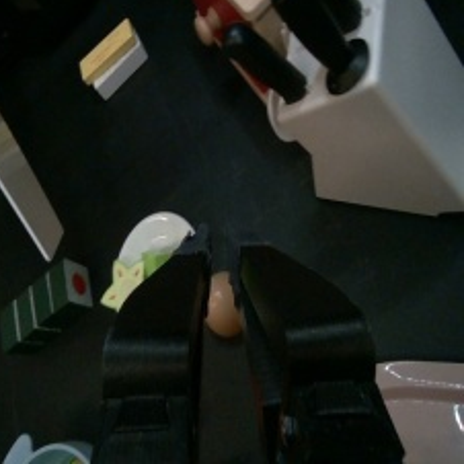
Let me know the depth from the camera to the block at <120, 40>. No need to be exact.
0.39 metres
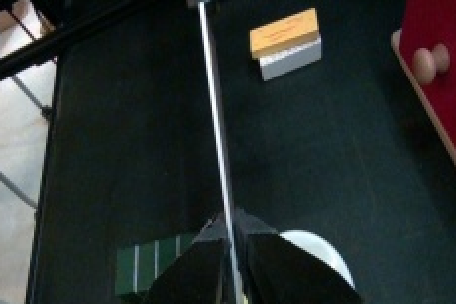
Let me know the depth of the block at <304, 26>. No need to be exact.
0.35 metres
